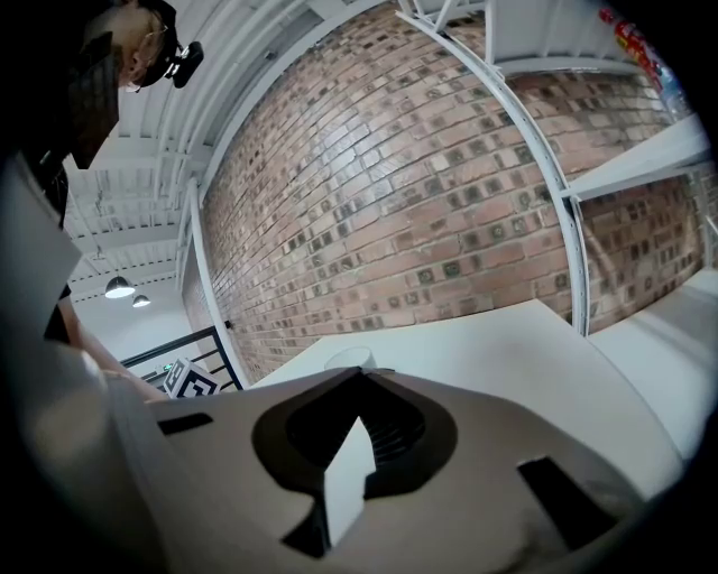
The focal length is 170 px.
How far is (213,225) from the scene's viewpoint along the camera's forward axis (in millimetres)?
1291

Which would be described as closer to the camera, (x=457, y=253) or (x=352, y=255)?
(x=457, y=253)

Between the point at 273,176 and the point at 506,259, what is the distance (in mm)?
1050

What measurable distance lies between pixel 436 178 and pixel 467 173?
87 mm

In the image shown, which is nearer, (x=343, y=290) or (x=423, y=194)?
(x=423, y=194)

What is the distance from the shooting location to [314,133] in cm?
57.4

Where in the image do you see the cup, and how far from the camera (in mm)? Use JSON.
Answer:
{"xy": [349, 357], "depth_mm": 290}

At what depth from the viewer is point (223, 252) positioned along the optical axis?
48.49 inches

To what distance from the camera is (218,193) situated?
114.9 cm

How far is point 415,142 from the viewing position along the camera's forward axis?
16.38 inches

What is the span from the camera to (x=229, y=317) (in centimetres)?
146.8

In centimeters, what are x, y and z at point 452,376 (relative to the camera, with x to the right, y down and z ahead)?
(16.3, 16.4, 25.5)

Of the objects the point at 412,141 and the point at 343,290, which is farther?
the point at 343,290

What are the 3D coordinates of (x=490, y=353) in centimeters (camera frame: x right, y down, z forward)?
(24.8, 13.4, 26.1)

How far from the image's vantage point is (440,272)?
1.551ft

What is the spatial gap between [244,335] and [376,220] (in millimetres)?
1542

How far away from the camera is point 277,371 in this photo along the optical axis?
1.683 feet

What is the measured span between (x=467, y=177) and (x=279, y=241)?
0.820 meters
